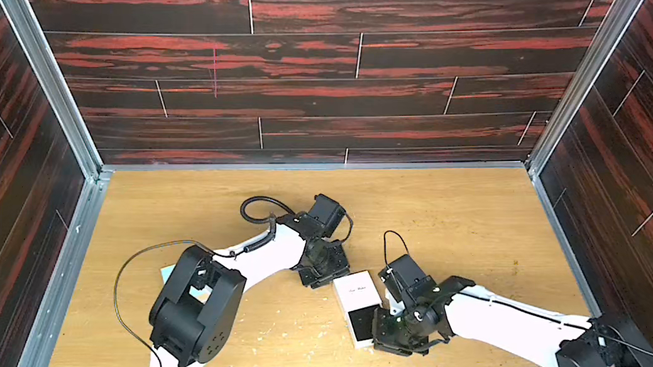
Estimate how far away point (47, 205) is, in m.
1.043
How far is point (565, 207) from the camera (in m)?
1.133
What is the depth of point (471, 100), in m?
1.078
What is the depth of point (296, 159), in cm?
125.3
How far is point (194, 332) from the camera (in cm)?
57.2
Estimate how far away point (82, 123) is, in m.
1.142
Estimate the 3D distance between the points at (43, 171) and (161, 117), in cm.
29.0
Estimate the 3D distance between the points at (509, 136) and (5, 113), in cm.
114.8
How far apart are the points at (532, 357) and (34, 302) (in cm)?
96.9
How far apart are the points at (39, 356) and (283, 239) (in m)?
0.605
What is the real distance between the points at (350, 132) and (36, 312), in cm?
83.5
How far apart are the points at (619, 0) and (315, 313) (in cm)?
86.0
